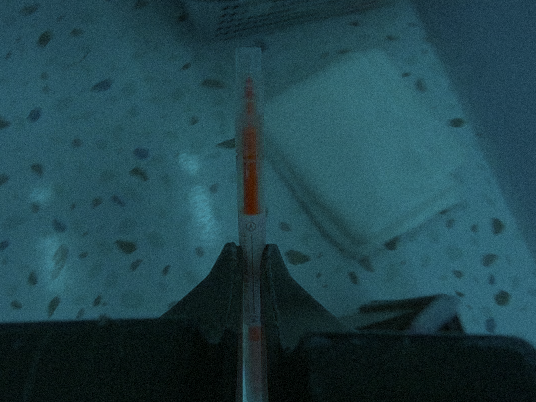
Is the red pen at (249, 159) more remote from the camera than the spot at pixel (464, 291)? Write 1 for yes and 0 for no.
0

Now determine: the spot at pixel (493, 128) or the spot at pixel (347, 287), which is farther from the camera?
the spot at pixel (493, 128)

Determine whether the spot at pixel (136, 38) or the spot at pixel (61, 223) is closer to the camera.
the spot at pixel (61, 223)

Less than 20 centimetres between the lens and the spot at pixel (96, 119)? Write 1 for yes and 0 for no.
0

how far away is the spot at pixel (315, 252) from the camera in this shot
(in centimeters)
39.6 centimetres

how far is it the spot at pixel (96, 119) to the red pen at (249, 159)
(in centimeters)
32.0 centimetres

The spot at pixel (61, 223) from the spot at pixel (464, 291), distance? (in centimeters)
40.5 centimetres

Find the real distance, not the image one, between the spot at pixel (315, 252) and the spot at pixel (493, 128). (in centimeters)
28.3 centimetres

